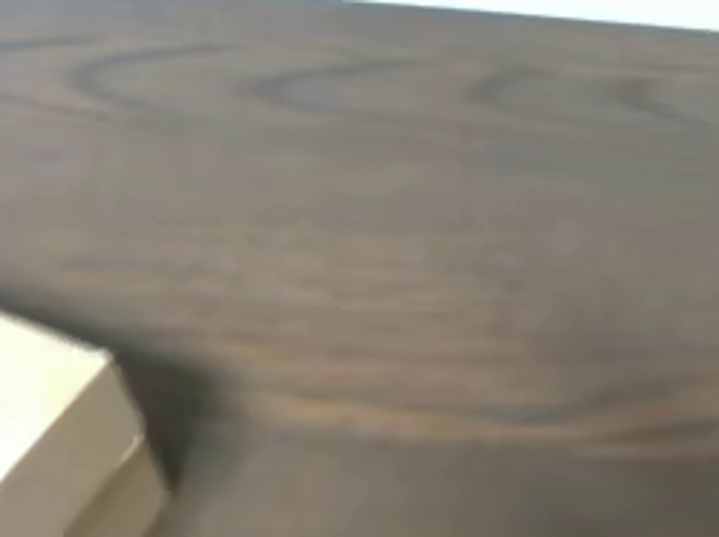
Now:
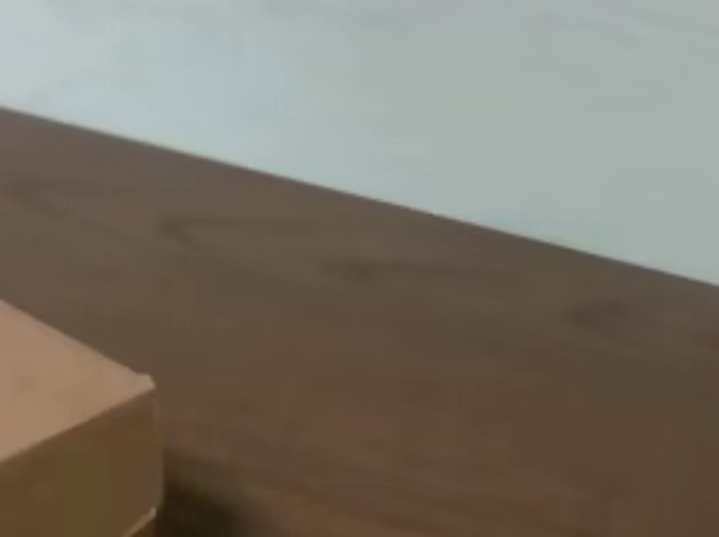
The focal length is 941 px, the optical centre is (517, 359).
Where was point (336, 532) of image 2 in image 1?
[289, 374]
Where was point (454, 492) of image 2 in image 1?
[380, 314]
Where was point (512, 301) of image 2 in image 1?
[413, 91]
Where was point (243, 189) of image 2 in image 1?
[137, 12]
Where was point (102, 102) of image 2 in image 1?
out of view
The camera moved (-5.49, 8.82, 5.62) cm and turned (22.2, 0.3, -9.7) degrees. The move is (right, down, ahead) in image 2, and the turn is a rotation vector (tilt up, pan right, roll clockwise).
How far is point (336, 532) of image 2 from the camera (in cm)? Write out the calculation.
In image 1: (289, 374)
Lens distortion: small
With the camera's turn undone = (289, 374) rotated by (-22.2, -0.3, 9.7) degrees = (234, 714)
Shift in y = 714 - 532 = 182 px
Pixels from centre = 714 - 359 = 355 px
Depth = (focal length · move down - pixels from centre · move ahead) / shift = (941 · 8.82 - 355 · 5.62) / 182 = (8299.62 - 1995.1) / 182 = 6304.52 / 182 = 34.6 cm
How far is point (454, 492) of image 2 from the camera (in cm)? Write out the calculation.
In image 1: (380, 314)
Lens distortion: small
With the camera's turn undone = (380, 314) rotated by (-22.2, -0.3, 9.7) degrees = (345, 665)
Shift in y = 665 - 492 = 173 px
Pixels from centre = 665 - 359 = 306 px
Depth = (focal length · move down - pixels from centre · move ahead) / shift = (941 · 8.82 - 306 · 5.62) / 173 = (8299.62 - 1719.72) / 173 = 6579.9 / 173 = 38.0 cm
